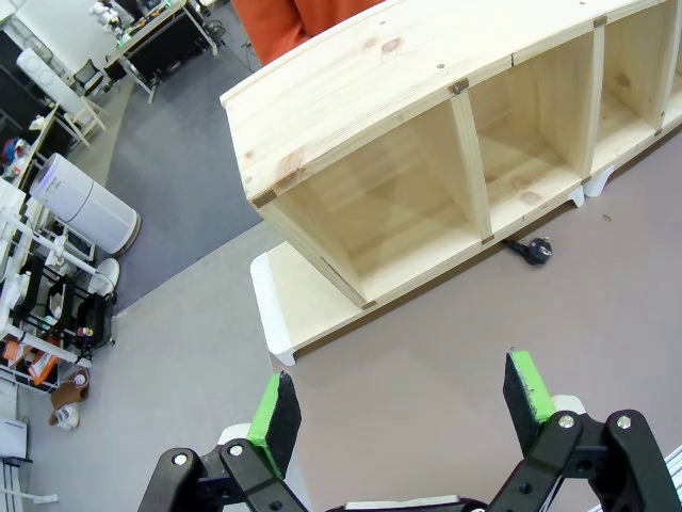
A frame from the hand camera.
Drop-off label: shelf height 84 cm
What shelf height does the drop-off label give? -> The label gives a shelf height of 84 cm.
Report the point-to-point distance between the plug at pixel <536, 250> and the spot at <201, 257>. Reply in plain English. -> Best guess: 1.94 metres.
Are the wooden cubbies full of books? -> No, the wooden cubbies in view look empty.
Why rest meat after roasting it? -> Resting lets the juices settle back through the meat, so less runs out when it is cut.
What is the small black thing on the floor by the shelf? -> It is a black power plug.
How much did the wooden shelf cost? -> I can't tell the shelf's price from the photo.
Looking at this photo, would you say the plug at pixel <536, 250> is nearer to the camera than the spot at <301, 152>? -> no
